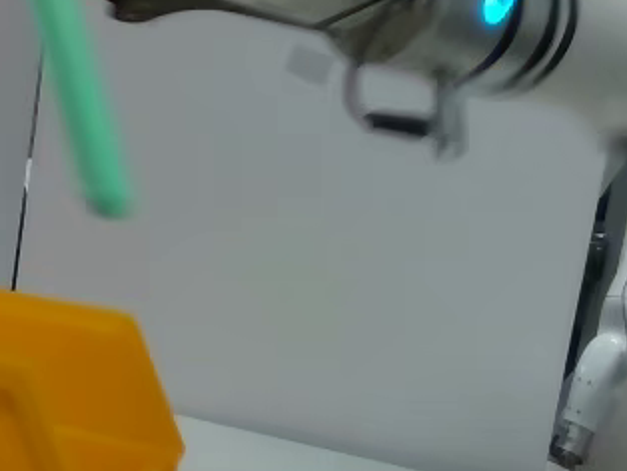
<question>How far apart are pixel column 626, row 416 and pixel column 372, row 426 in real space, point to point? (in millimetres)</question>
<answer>Approximately 2036 mm</answer>
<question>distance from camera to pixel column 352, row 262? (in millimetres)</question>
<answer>Approximately 844 mm</answer>
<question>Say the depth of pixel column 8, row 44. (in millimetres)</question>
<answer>Approximately 826 mm</answer>
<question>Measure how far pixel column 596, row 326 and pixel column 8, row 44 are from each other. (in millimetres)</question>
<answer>Approximately 1710 mm</answer>
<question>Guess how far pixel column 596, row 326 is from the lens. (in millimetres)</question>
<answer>Approximately 2341 mm</answer>
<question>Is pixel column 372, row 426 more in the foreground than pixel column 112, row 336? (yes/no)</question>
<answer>No</answer>
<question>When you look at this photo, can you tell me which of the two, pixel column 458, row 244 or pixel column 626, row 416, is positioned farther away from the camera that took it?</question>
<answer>Pixel column 626, row 416</answer>
